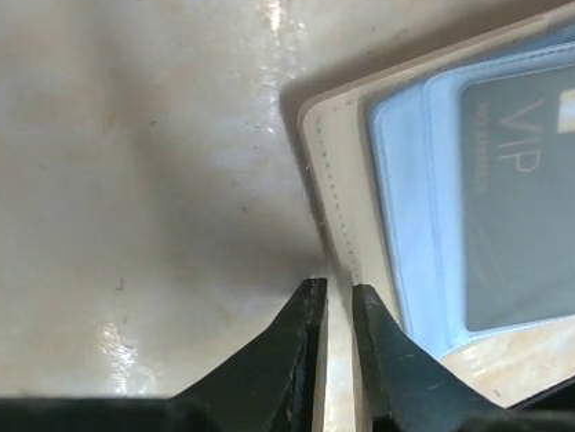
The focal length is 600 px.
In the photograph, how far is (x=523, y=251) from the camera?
0.156 meters

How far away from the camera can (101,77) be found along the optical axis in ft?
0.357

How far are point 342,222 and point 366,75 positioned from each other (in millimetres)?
35

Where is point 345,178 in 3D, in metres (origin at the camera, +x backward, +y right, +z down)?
(-0.137, 0.014, -0.009)

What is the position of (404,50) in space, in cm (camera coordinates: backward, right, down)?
(-12.9, 2.6, -3.6)

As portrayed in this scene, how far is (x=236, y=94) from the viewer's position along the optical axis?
4.72 inches

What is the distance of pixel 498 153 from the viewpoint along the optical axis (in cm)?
13.9

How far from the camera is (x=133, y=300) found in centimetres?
13.4

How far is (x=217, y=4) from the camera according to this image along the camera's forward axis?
11.0 centimetres

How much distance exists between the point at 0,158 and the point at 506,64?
0.346 ft

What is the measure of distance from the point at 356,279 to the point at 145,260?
54mm

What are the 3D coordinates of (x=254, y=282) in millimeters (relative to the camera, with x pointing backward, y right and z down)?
(-144, -8, 16)

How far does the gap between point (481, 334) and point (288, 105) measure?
9.8 centimetres

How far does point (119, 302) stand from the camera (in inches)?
5.23

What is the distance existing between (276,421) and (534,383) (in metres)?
0.187

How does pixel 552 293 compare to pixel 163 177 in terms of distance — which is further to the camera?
pixel 552 293

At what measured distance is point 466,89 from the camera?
0.429 feet

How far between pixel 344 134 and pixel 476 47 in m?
0.036

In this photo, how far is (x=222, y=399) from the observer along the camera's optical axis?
7.8 centimetres

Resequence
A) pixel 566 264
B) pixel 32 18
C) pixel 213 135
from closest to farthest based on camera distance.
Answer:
pixel 32 18 < pixel 213 135 < pixel 566 264

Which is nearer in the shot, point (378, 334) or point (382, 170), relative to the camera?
point (378, 334)

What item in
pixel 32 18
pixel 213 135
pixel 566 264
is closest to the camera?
pixel 32 18

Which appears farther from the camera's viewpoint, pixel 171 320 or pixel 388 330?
pixel 171 320
